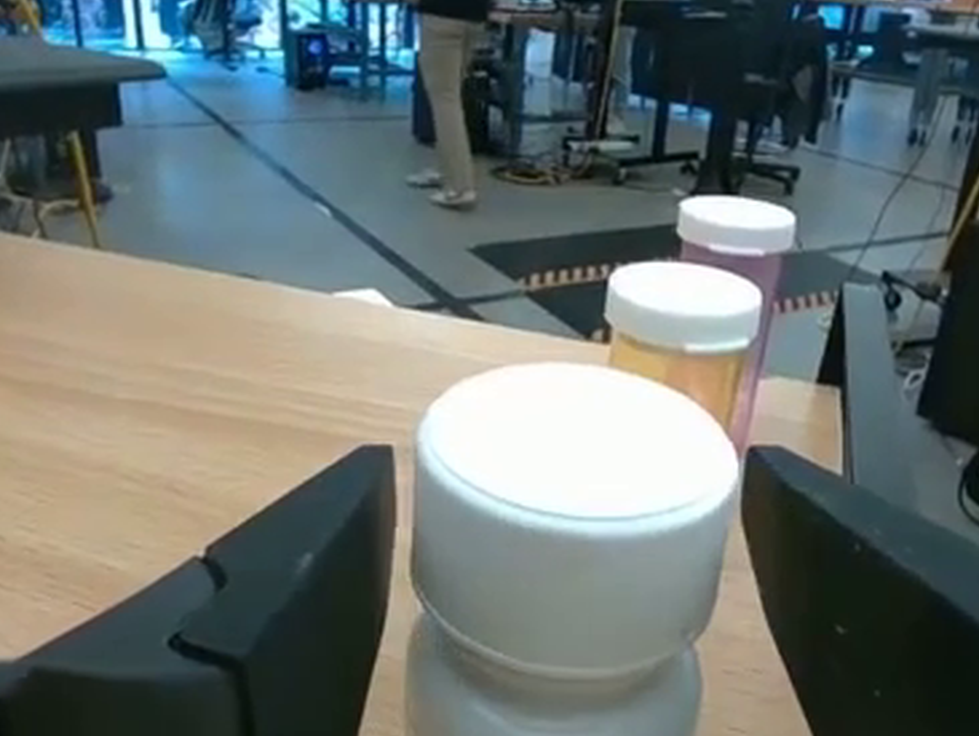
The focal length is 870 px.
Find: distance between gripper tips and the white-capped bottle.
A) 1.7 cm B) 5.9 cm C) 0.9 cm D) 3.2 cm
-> D)
